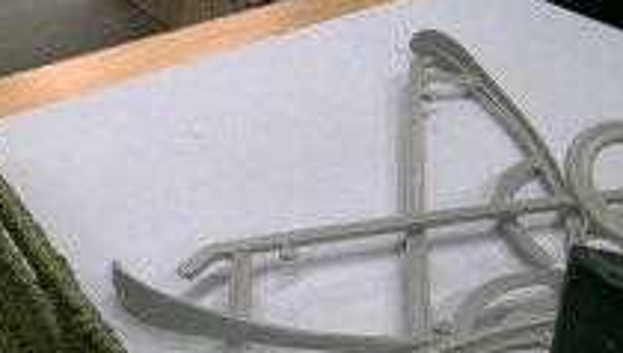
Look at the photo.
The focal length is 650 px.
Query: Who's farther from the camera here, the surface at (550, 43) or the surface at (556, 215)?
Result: Probably the surface at (550, 43).
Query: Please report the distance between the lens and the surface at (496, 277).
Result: About 14.1 inches from the camera.
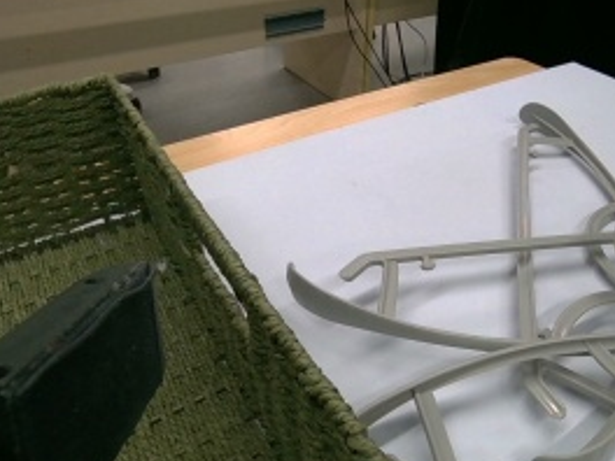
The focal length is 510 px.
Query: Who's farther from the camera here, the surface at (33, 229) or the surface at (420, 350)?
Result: Probably the surface at (33, 229).
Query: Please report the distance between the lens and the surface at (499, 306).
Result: About 13.2 inches from the camera.
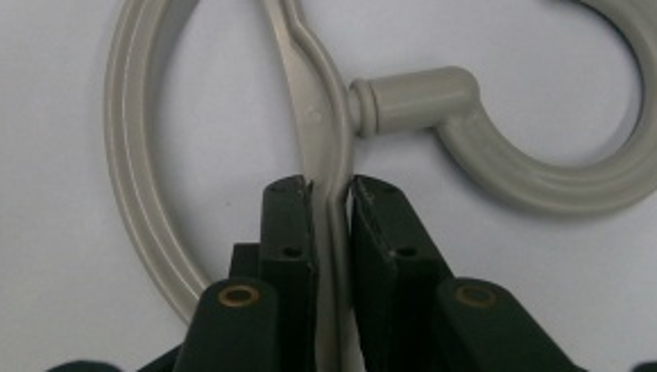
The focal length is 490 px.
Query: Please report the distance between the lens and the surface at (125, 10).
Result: About 4.2 inches from the camera.
